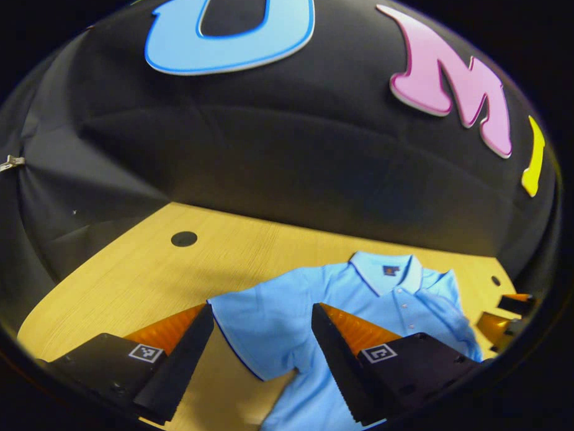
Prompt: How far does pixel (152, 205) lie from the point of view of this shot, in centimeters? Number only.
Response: 41.7

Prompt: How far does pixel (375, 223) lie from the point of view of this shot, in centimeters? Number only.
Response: 37.6

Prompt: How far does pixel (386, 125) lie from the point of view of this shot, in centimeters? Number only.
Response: 23.2

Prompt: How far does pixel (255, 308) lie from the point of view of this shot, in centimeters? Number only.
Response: 24.3

